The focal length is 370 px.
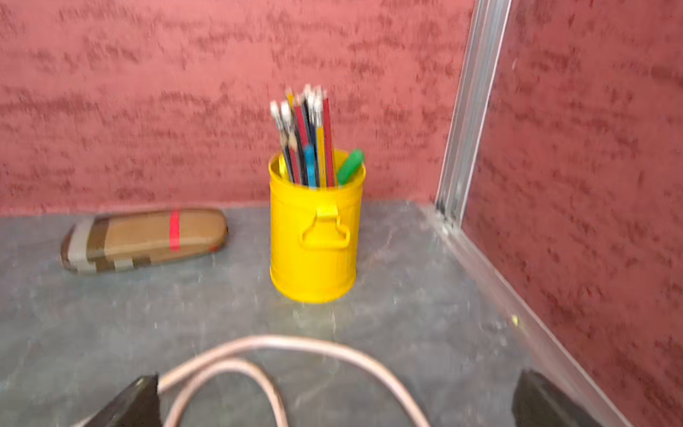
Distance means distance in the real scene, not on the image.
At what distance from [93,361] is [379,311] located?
24.4cm

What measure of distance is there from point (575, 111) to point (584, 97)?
0.016m

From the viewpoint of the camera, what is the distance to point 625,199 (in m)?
0.330

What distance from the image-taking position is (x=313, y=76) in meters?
0.470

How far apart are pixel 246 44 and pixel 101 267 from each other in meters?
0.282

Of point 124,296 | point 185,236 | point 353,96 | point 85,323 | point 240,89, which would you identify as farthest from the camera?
point 353,96

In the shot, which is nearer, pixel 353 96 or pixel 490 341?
pixel 490 341

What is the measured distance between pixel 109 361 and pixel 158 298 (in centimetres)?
6.9

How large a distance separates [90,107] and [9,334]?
0.247 m

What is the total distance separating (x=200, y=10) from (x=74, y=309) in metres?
0.320

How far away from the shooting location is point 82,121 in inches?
17.04

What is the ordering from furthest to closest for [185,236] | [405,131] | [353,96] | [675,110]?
[405,131] > [353,96] > [185,236] > [675,110]

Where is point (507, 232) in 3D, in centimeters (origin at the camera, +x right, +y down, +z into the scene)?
(21.6, 2.1, 48.6)

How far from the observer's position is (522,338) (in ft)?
1.151

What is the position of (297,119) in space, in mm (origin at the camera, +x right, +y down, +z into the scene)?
(-34, -68, 276)

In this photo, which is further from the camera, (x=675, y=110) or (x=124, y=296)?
(x=124, y=296)

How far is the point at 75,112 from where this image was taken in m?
0.426

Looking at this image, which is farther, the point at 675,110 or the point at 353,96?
the point at 353,96

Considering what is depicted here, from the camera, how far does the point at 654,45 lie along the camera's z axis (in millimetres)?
296

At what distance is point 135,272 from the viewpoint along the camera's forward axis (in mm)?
381

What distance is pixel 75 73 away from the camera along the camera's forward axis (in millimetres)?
407

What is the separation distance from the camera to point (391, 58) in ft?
1.585

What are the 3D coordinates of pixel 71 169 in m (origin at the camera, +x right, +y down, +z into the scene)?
(-0.348, -0.053, 0.458)
